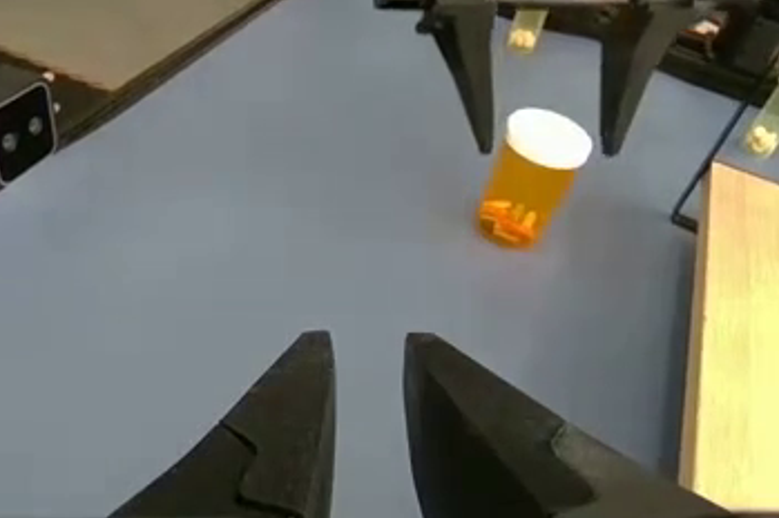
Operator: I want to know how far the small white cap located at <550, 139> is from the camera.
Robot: 37.1 cm
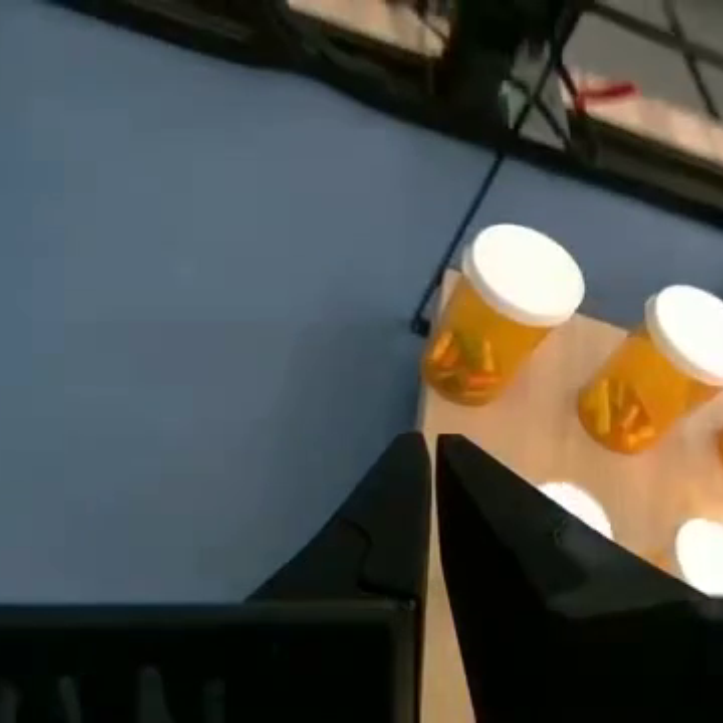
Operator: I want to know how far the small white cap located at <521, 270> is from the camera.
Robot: 23.5 cm
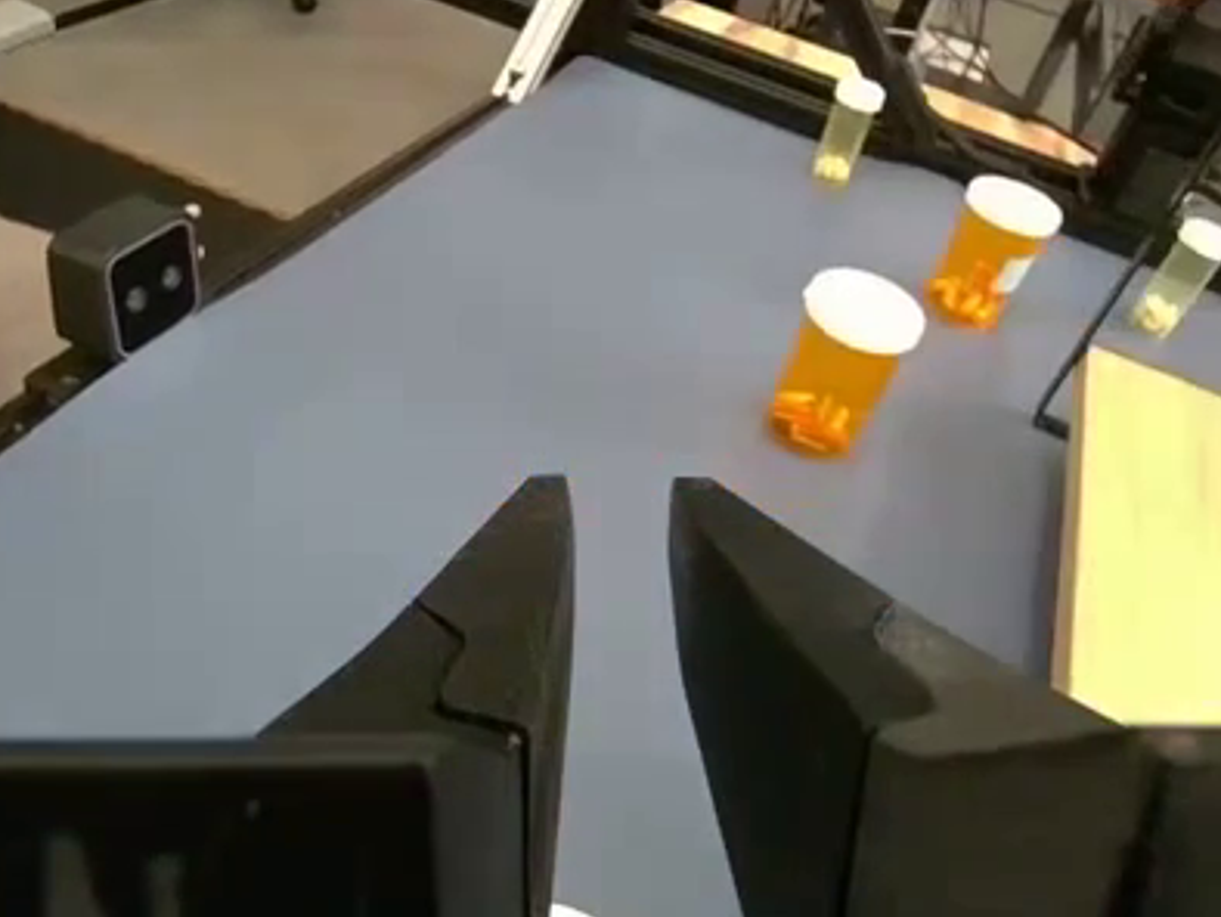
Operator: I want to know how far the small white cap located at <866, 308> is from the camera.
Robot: 38.2 cm
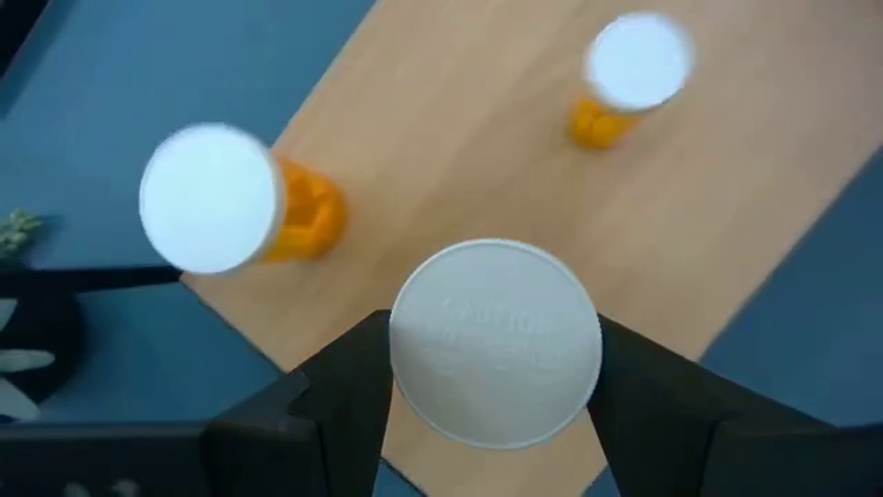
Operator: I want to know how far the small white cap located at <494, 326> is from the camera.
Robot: 9.0 cm
